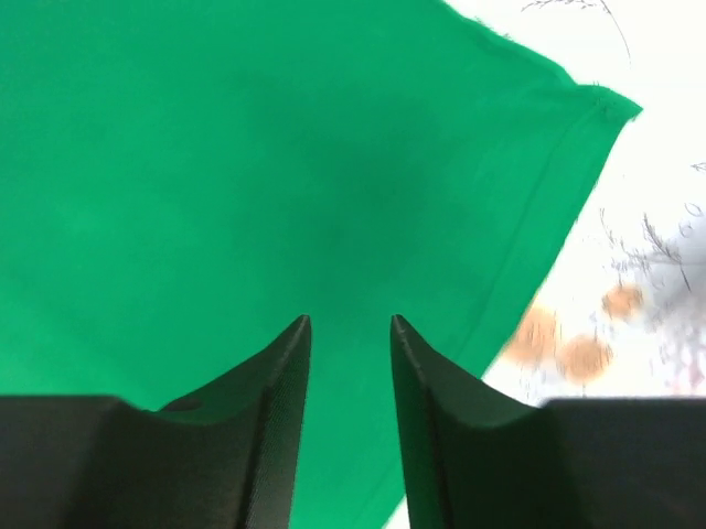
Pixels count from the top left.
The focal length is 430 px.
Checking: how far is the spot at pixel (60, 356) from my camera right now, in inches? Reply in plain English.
It's 9.5 inches away.
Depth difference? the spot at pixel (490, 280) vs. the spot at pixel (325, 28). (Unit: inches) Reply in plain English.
1.3 inches.
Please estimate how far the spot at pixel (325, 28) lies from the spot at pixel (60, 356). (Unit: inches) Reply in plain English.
Straight line: 8.9 inches.
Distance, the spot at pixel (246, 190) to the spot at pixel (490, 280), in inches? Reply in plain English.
5.3 inches
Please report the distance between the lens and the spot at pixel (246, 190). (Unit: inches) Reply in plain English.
Approximately 8.5 inches.
